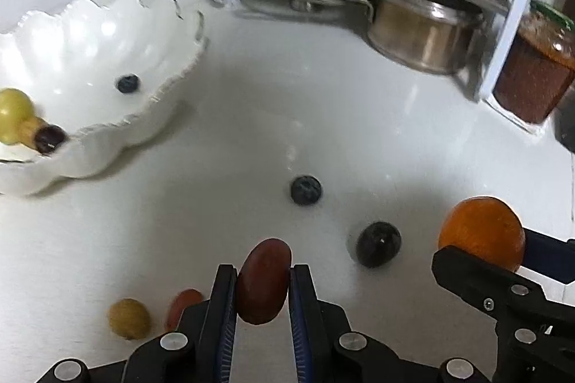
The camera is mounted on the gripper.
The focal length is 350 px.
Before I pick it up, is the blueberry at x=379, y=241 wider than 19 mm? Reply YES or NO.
YES.
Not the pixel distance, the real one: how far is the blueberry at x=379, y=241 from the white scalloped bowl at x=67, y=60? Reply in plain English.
That's roughly 369 mm.
